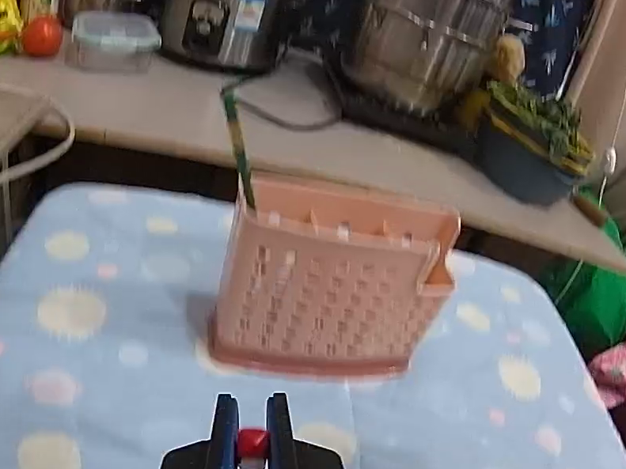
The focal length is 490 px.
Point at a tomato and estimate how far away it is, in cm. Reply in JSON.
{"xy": [41, 36], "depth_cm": 70.9}
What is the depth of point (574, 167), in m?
0.698
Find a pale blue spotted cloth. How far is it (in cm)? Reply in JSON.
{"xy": [81, 368], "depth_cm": 36.2}
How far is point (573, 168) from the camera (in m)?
0.698
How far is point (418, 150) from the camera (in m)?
0.805
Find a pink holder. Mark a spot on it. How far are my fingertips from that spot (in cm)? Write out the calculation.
Where the fingertips would meet: at (251, 407), depth: about 13.1 cm
Pink holder: at (335, 279), depth: about 34.4 cm
Forward = object depth - fingertip depth = 34.4 - 13.1 = 21.3 cm
Right of the fingertips: about 6.0 cm
Down from the fingertips: about -3.6 cm
Distance = sqrt(forward^2 + right^2 + down^2) = sqrt(21.3^2 + 6.0^2 + (-3.6)^2) = 22.4 cm
